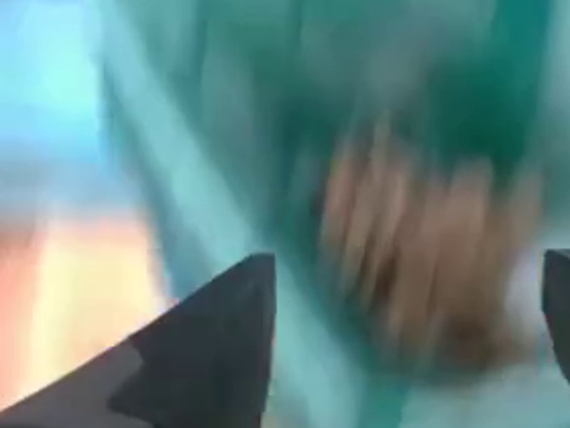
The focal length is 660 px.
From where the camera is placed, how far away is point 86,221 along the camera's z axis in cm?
51.8

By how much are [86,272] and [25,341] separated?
0.06 metres

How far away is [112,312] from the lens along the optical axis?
0.48 m

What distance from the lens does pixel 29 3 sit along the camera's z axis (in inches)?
23.17

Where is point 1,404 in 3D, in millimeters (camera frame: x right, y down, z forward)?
(-182, 122, 451)

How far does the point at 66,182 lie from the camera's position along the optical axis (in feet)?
1.73

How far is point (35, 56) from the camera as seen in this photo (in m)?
0.57

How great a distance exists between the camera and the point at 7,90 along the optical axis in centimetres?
55.9

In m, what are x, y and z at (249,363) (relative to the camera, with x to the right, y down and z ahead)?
(-0.005, 0.020, 0.092)

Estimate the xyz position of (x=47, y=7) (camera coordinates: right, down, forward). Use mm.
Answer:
(-206, -181, 583)

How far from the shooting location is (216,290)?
0.09 m

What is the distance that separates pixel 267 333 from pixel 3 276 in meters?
0.45

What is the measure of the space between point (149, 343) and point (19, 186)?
49.0 centimetres

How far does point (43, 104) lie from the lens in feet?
1.80

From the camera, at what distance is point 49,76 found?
1.835 feet
